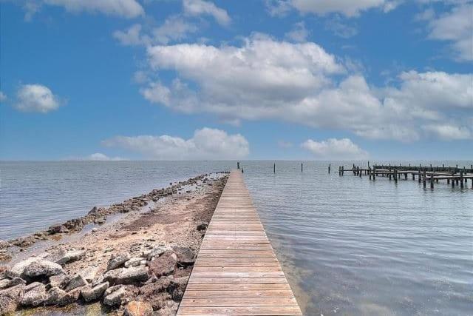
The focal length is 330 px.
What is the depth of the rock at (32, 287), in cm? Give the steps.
Endpoints: (24, 290), (42, 282)
True size: about 40.3 cm
Size in the image = sqrt((42 - 24)^2 + (290 - 282)^2) = 20 px
Distance from the camera = focal length * true size / size in the image = 330 * 40.3 / 20 = 664.9 cm
